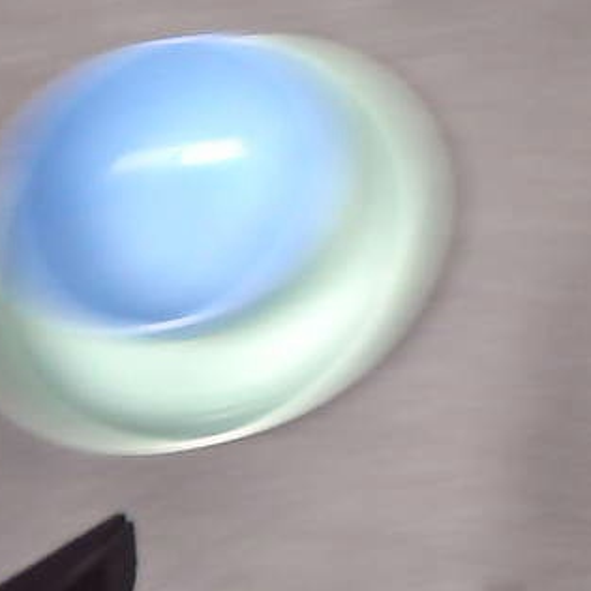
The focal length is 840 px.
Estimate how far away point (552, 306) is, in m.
0.36
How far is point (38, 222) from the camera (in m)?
0.35
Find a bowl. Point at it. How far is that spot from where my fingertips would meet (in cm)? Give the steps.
Where the fingertips would meet: pixel (383, 540), depth ≈ 12.3 cm
Bowl: pixel (184, 199), depth ≈ 39.8 cm
Ahead = object depth - fingertip depth = 39.8 - 12.3 = 27.5 cm
Right of the fingertips ≈ -9.1 cm
Down from the fingertips ≈ -9.4 cm
Total distance = √(ahead² + right² + down²) = √(27.5² + (-9.1)² + (-9.4)²) = 30.5 cm
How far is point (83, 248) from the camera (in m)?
0.37
